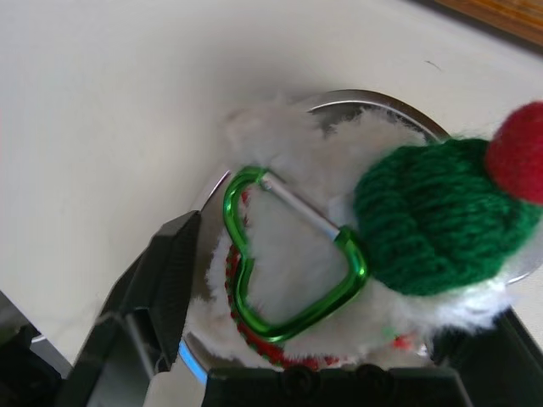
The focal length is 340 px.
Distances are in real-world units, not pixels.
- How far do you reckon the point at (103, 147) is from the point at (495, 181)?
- 21.9 centimetres
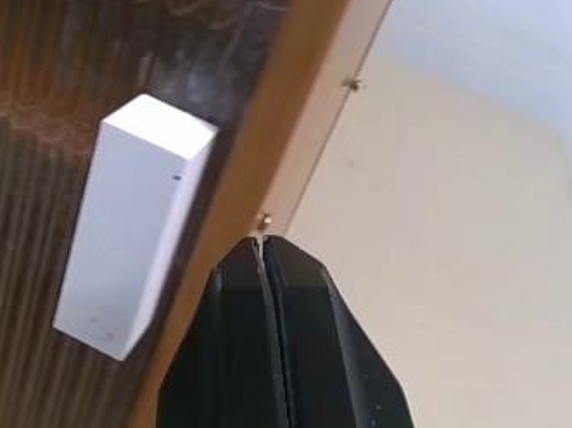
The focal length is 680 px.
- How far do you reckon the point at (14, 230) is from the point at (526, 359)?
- 34.5 centimetres
